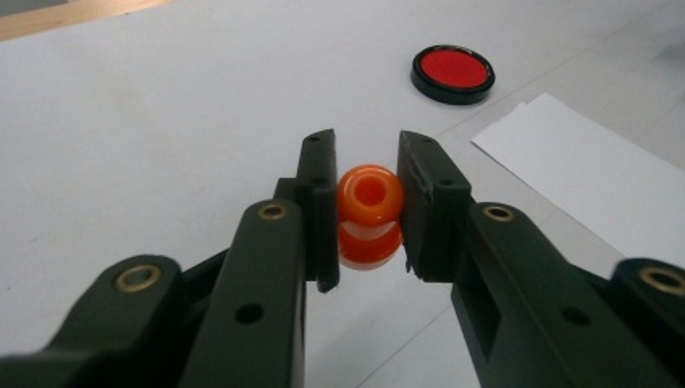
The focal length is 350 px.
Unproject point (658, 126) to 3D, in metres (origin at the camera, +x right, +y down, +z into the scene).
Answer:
(0.253, -0.054, 0.279)

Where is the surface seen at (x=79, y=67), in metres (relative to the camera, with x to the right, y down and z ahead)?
(-0.213, -0.103, 0.282)

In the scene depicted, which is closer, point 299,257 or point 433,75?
point 299,257

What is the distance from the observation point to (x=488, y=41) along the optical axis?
345 mm

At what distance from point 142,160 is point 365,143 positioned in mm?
148

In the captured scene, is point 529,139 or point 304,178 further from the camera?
point 529,139

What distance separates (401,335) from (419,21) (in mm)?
315

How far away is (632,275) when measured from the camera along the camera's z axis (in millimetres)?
63

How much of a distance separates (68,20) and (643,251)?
51.7 centimetres

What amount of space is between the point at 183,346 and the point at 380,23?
1.179 ft

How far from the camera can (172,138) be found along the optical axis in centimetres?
24.0

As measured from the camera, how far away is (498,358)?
0.064 meters

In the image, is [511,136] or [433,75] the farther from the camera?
[433,75]

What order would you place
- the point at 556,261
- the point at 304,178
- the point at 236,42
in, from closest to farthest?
the point at 556,261 < the point at 304,178 < the point at 236,42

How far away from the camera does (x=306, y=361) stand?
0.159 metres

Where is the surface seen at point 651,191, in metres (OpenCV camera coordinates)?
(0.210, -0.002, 0.236)

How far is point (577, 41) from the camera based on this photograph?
355 mm

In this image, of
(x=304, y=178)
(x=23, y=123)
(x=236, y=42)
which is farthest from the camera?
(x=236, y=42)

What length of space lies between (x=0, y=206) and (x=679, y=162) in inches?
17.59

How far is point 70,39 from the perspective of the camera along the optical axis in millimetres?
304

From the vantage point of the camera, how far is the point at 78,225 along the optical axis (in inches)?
7.67

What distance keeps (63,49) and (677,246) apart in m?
0.473

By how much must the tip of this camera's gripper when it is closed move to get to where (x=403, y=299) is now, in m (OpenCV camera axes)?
(0.026, 0.059, 0.073)

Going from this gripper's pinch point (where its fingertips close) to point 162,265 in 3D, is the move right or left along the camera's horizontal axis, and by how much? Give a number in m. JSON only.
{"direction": "left", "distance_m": 0.037}

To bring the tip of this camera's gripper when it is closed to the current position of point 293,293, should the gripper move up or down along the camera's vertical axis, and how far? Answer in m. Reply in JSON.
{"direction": "down", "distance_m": 0.021}

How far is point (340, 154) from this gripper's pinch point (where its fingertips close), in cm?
13.4

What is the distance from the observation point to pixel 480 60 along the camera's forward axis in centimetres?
30.0
